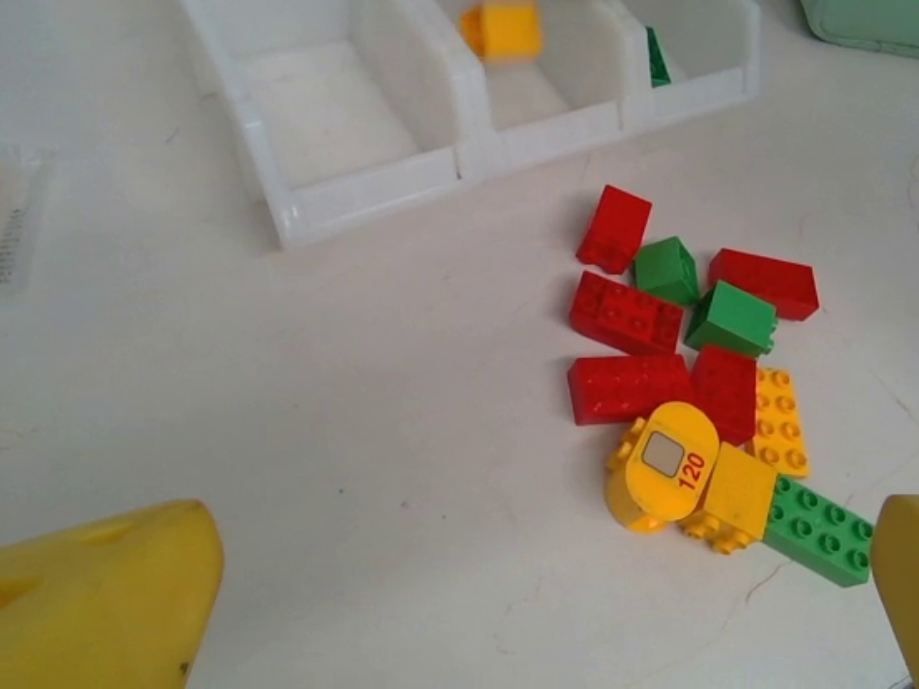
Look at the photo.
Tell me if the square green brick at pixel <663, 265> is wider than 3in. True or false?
False
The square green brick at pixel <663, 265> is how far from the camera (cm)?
39.0cm
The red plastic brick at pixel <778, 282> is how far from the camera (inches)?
16.1in
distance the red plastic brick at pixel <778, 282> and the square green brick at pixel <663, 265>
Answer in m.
0.078m
